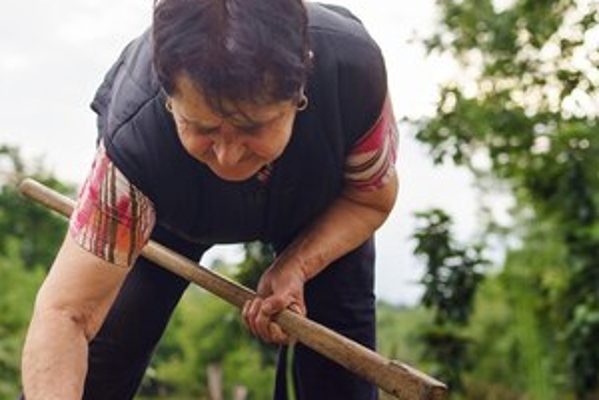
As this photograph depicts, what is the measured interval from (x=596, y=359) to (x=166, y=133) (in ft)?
29.6

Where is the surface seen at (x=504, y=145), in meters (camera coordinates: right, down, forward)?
(1.82, -0.49, 11.03)

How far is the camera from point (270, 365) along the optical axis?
12.6m

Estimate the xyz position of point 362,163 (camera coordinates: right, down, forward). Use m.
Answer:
(0.13, -0.08, 2.64)

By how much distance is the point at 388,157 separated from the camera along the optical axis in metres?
2.69

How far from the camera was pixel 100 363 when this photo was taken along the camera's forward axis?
2816 millimetres

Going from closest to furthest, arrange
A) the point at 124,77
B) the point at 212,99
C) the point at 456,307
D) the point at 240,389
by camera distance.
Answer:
the point at 212,99, the point at 124,77, the point at 240,389, the point at 456,307

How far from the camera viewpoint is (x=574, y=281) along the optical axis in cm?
1102

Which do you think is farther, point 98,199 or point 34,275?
point 34,275

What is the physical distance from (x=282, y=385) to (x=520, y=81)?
8.75 metres

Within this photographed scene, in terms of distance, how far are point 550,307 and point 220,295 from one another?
35.2ft

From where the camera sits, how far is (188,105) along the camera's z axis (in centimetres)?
216

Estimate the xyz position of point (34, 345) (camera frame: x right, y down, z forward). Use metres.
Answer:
(-0.53, 0.29, 2.36)

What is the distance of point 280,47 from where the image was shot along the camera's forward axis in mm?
2177

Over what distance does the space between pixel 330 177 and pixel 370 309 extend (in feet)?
1.62

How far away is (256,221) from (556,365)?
13496 mm

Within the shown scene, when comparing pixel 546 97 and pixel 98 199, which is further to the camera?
pixel 546 97

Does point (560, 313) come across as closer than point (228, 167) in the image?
No

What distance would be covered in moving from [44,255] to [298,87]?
4150 centimetres

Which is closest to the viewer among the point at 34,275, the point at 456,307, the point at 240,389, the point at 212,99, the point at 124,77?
the point at 212,99

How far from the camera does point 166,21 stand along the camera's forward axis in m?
2.21

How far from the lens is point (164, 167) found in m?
2.42

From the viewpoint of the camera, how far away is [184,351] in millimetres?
28361
